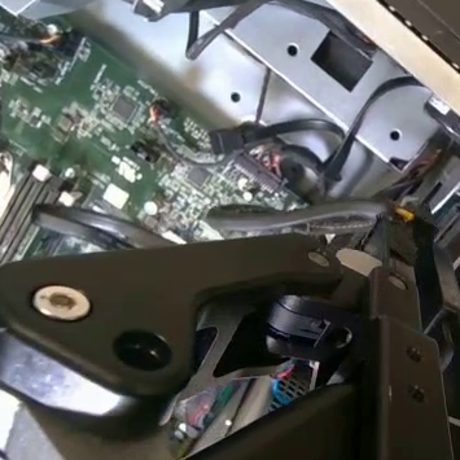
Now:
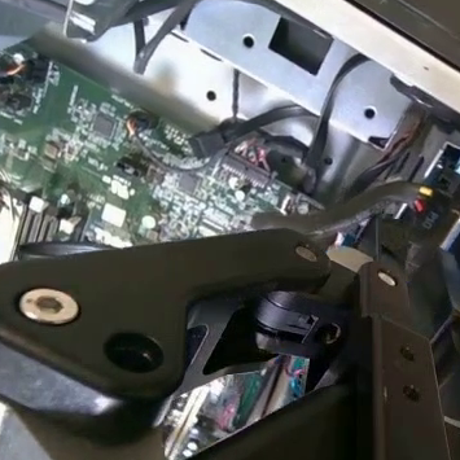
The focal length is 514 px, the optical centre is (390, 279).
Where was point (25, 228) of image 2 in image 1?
[21, 194]
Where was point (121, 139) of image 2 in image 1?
[138, 123]
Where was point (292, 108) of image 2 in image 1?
[314, 121]
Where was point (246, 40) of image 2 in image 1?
[291, 49]
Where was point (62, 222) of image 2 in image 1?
[63, 194]
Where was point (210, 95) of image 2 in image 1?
[235, 96]
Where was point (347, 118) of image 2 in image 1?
[373, 137]
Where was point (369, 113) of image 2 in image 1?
[395, 135]
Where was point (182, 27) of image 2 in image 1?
[231, 26]
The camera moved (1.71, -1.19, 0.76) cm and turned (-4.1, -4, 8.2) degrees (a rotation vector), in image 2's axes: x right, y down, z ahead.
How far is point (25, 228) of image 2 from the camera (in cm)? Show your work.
Match in image 1: (21, 194)
Lens distortion: too large to triangulate
Depth ≈ 33.1 cm
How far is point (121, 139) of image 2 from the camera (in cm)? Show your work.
Match in image 1: (138, 123)
Lens distortion: small
Corrected for the turn = (138, 123) rotated by (4.1, 4, -8.2) degrees = (154, 123)
Shift in x = 154 − 121 = 33 px
Pixels from centre = 154 − 390 = -236 px
Depth = (focal length × move right − pixels from centre × move ahead) ÷ shift = (514 × 1.71 − (-236) × 0.76) ÷ 33 = (878.94 − (-179.36)) ÷ 33 = 1058.3 ÷ 33 = 32.1 cm
